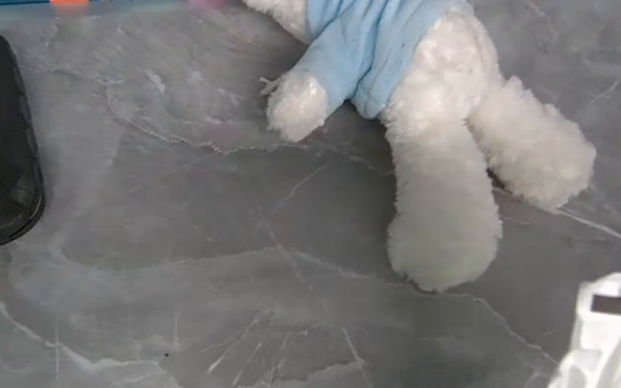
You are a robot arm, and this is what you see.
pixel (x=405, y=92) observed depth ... 35.6 centimeters
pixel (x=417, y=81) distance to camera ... 35.1 centimeters
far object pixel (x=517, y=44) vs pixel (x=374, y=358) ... Pixel (x=517, y=44)
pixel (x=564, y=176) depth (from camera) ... 38.4 centimeters
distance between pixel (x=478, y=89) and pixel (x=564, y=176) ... 9.3 centimeters
